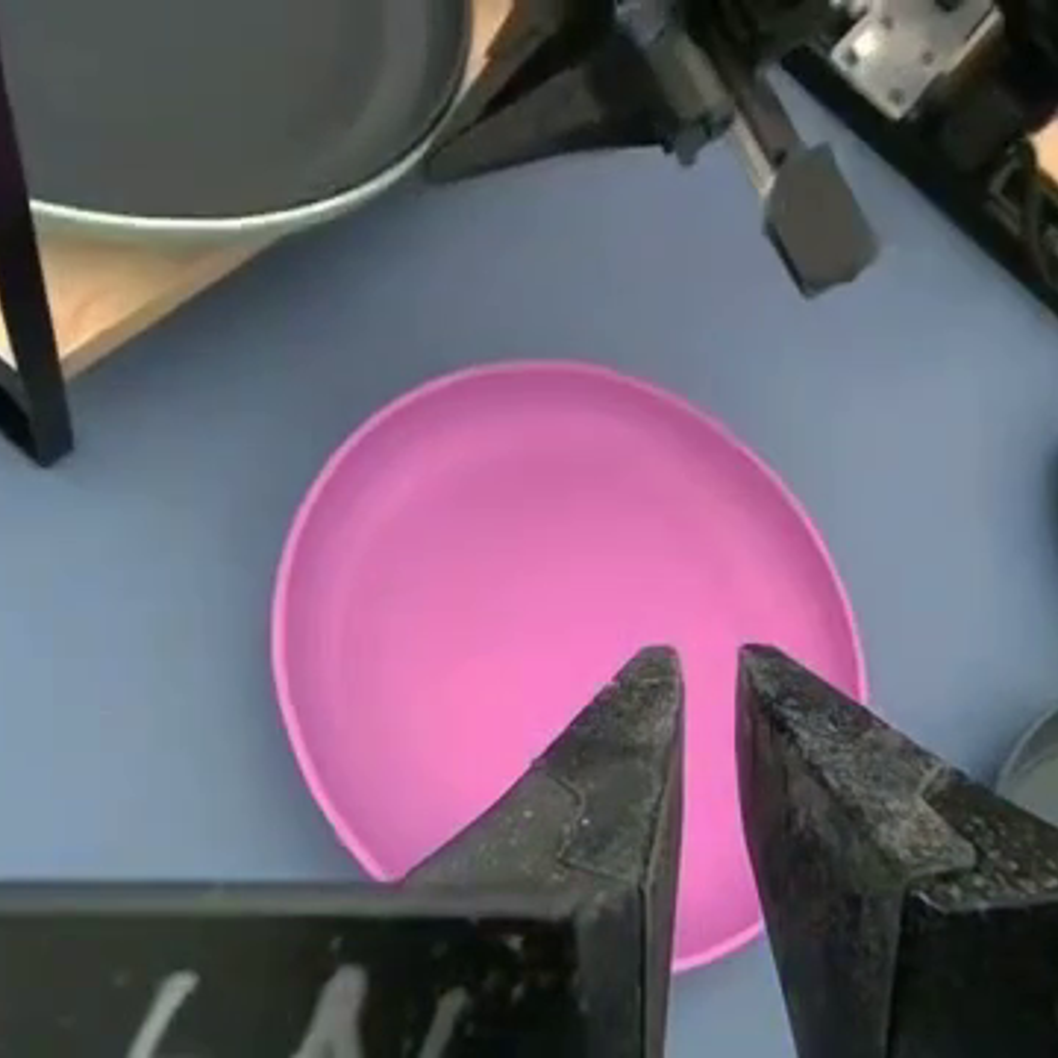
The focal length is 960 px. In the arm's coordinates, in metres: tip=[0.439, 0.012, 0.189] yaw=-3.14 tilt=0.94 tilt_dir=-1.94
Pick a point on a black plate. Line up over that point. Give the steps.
Black plate: at (210, 107)
Spot straight below the gripper: (361, 907)
Offset right in the picture ≈ -0.084 m
Offset up in the picture ≈ 0.195 m
Picture right, in the arm's axes = (cos(yaw), sin(yaw)) = (cos(-3.14), sin(-3.14)) = (-1.000, -0.002)
Picture up, in the arm's axes = (-sin(yaw), cos(yaw)) = (0.002, -1.000)
Move = offset right × picture right + offset up × picture up = -0.084 × (-1.000, -0.002) + 0.195 × (0.002, -1.000) = (0.084, -0.195) m
Target = tip + move = (0.439, 0.012) + (0.084, -0.195) = (0.523, -0.183) m
Length of the move = √(0.084² + (-0.195)²) = 0.212 m
Already lined up (within 0.02 m)? 0.212 ≥ 0.02, so no
